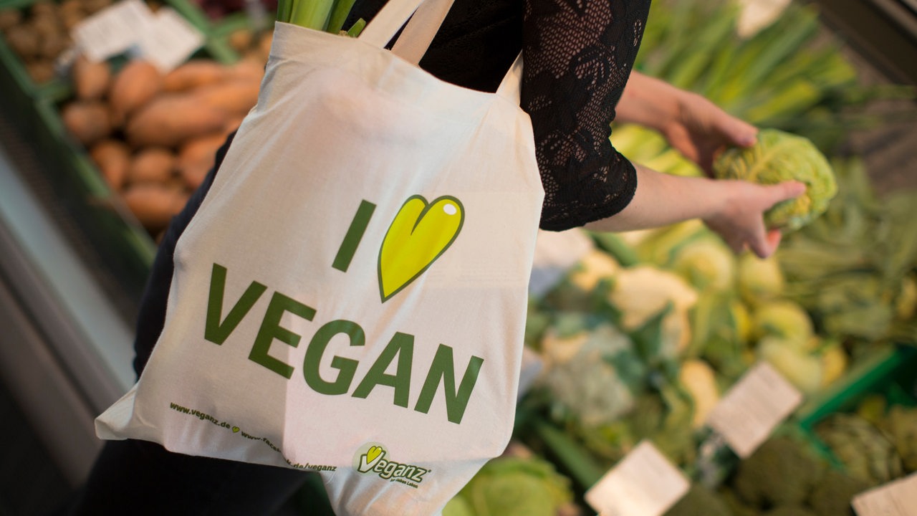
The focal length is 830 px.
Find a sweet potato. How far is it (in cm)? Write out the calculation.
Location: (173, 121)
Opposite edges: (126, 130), (225, 113)
Size in the image = √((225 − 126)² + (130 − 113)²) = 100 px
Real size ≈ 15.1 cm
Distance from the camera = focal length × real size ÷ size in the image = 830 × 15.1 ÷ 100 = 125.3 cm
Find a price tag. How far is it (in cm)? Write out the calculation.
Location: (754, 408)
Opposite edges: (726, 439), (783, 378)
Size in the image = √((783 − 726)² + (439 − 378)²) = 83 px
Real size ≈ 11.9 cm
Distance from the camera = focal length × real size ÷ size in the image = 830 × 11.9 ÷ 83 = 119.0 cm
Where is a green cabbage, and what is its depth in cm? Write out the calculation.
Location: (780, 169)
Opposite edges: (733, 147), (828, 201)
Size in the image = √((828 − 733)² + (201 − 147)²) = 109 px
Real size ≈ 12.6 cm
Distance from the camera = focal length × real size ÷ size in the image = 830 × 12.6 ÷ 109 = 95.9 cm
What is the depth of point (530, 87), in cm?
63.0
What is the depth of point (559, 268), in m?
1.255
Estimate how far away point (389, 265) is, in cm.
62.0
